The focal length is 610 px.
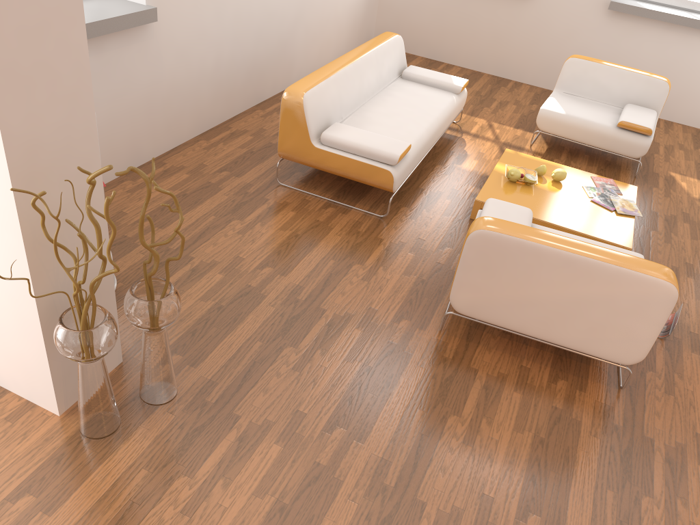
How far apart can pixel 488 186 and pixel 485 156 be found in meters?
0.89

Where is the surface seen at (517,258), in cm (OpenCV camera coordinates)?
(73, -2, 266)

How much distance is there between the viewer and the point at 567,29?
6348 millimetres

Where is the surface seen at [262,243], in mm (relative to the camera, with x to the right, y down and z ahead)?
(-506, -112, 3491)

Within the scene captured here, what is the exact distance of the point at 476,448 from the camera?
2.48 metres

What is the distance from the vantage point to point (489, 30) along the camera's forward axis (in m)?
6.67

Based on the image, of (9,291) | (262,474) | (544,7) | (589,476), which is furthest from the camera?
(544,7)

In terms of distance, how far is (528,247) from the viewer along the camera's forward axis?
2618 mm

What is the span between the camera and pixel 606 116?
507 cm

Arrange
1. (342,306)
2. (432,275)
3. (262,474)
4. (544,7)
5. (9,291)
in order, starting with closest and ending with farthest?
(9,291) < (262,474) < (342,306) < (432,275) < (544,7)

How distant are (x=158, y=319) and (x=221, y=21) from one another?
2927 millimetres

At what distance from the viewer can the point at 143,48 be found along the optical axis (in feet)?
12.1

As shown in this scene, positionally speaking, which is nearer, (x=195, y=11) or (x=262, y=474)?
(x=262, y=474)

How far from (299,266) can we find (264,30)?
8.18 feet

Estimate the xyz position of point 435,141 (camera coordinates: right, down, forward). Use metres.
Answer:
(0.65, -0.92, 4.60)

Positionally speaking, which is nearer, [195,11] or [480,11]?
[195,11]

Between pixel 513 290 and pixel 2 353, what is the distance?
2113mm

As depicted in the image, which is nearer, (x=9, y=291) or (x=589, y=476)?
(x=9, y=291)

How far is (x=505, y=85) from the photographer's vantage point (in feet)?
21.7

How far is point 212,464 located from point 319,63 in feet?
15.5

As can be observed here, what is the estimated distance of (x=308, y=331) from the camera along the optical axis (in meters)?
2.93

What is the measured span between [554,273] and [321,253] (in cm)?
136

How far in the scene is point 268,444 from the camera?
2.36 meters
